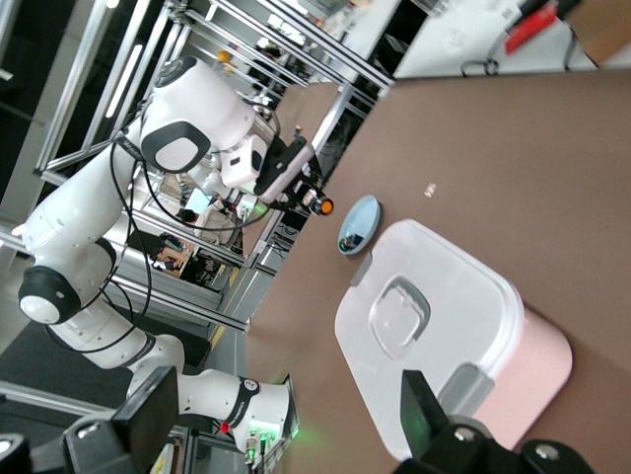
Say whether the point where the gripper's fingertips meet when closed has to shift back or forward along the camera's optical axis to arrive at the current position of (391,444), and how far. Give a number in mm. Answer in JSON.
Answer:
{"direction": "forward", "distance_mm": 275}

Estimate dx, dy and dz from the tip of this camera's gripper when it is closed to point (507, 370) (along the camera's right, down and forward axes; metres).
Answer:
(0.206, 0.076, 0.227)

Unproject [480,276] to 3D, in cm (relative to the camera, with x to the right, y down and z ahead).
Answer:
(18.3, 4.3, 42.7)

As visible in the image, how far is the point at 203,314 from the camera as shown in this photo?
1.66m

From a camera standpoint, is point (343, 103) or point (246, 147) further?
point (343, 103)

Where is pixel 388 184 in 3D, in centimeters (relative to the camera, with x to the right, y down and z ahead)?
(20.1, -15.4, 108.2)

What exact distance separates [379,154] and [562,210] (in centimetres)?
73.2

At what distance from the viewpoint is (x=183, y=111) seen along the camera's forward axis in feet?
1.67

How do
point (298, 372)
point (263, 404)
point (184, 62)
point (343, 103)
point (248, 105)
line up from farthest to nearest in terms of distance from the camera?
point (343, 103)
point (298, 372)
point (263, 404)
point (248, 105)
point (184, 62)

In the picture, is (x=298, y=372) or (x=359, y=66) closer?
(x=298, y=372)

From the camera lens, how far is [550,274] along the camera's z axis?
528 millimetres

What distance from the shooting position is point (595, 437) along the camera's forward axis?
400 mm

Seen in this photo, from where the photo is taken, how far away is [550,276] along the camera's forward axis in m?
0.53

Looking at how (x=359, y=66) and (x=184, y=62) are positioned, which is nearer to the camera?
(x=184, y=62)

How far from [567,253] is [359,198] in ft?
2.42

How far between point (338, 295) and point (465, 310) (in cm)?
63.9

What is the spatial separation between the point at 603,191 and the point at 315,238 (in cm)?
98.8

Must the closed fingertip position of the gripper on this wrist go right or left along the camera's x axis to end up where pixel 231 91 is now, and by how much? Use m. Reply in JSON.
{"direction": "left", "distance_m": 0.113}

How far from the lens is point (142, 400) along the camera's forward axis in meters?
0.12

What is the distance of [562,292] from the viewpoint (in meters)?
0.50

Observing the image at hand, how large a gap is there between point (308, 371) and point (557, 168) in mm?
745

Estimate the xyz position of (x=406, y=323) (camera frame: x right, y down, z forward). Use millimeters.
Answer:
(118, 112, 505)

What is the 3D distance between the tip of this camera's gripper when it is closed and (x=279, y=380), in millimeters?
1053

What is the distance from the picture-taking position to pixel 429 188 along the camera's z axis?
0.89m

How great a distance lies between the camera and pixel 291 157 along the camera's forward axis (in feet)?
1.82

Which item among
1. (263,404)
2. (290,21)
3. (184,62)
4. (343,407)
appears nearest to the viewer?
(184,62)

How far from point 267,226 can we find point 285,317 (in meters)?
0.98
